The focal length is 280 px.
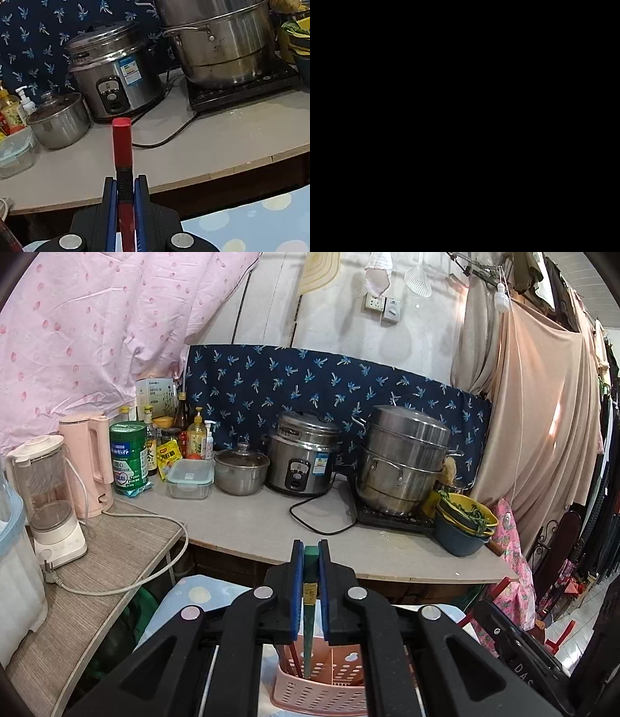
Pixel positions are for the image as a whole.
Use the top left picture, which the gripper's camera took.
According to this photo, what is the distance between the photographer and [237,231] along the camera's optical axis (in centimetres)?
39.0

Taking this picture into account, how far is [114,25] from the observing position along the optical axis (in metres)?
0.752

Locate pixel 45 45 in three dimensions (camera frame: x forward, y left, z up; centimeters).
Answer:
(101.7, 42.4, 31.5)

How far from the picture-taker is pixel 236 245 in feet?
1.207

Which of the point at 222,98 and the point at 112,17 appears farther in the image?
the point at 112,17

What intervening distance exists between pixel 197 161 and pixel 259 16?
1.191 feet

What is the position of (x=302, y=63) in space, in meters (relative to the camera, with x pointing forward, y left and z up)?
(0.565, -0.335, 0.136)

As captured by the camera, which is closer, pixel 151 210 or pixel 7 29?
pixel 151 210

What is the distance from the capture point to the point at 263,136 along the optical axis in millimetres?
524

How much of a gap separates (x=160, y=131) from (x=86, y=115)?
10.58 inches

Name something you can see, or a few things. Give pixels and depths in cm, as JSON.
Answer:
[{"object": "red chopstick", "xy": [123, 157], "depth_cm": 10.7}]

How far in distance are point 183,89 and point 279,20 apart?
0.370m

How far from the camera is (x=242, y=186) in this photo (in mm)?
603

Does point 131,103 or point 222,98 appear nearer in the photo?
point 222,98

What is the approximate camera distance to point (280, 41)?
0.737 meters

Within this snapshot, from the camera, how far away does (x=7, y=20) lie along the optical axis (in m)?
0.959

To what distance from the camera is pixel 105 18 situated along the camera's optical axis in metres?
0.945

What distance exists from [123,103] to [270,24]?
0.445 metres
